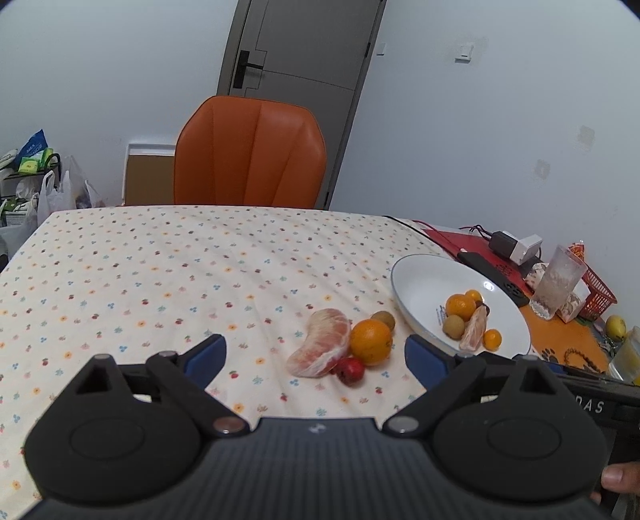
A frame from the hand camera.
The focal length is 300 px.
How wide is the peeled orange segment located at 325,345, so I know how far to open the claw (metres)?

0.039 m

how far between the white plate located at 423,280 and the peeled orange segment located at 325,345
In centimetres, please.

20.4 cm

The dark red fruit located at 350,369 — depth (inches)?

9.5 in

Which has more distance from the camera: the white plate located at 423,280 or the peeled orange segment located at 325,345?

the white plate

